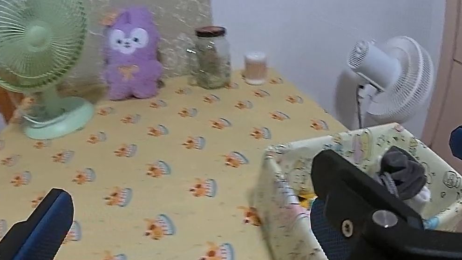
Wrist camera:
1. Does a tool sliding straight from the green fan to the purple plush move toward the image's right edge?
yes
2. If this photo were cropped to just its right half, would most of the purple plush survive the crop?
no
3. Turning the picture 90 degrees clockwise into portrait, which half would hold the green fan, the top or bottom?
top
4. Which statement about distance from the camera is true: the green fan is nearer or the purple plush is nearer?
the green fan is nearer
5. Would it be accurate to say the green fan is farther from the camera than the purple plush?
no
